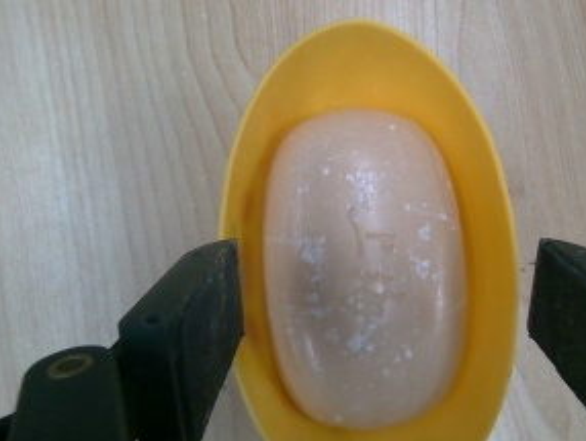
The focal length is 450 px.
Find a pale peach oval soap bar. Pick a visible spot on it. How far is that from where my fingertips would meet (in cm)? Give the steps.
Where the fingertips would meet: pixel (386, 271), depth ≈ 11.2 cm
Pale peach oval soap bar: pixel (363, 228), depth ≈ 9.7 cm
Forward = object depth - fingertip depth = 9.7 - 11.2 = -1.5 cm
Right of the fingertips ≈ -0.6 cm
Down from the fingertips ≈ -1.0 cm
Straight-line distance = √(forward² + right² + down²) = √((-1.5)² + (-0.6)² + (-1.0)²) = 1.9 cm
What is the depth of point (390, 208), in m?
0.097
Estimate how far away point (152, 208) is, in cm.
16.7
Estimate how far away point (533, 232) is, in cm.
17.1
